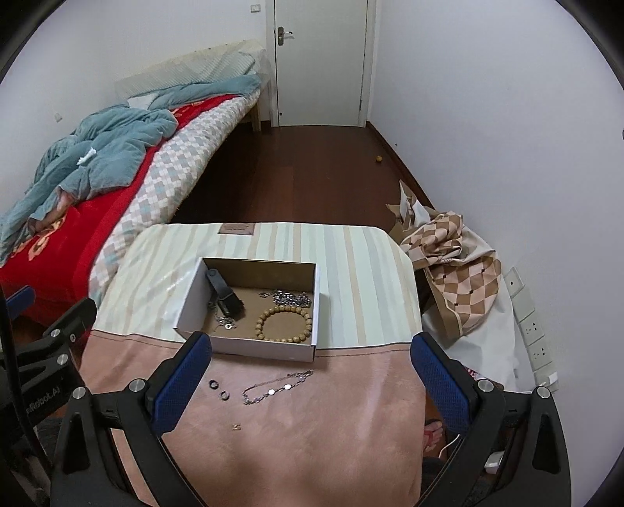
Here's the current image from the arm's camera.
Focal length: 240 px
### camera distance: the spot at (181, 272) less than the spot at (176, 327)? Format: JSON
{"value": false}

### Give the range difference of the spot at (474, 343) relative to the spot at (355, 396). Use centimeters. Format: JSON
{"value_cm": 29}

### The spot at (146, 148) farther than the white box near (249, 344) by? Use centimeters. Format: JSON
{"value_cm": 36}

### What depth would a depth sensor at the camera report for the spot at (185, 373)? Use centimeters. Format: JSON
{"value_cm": 8}

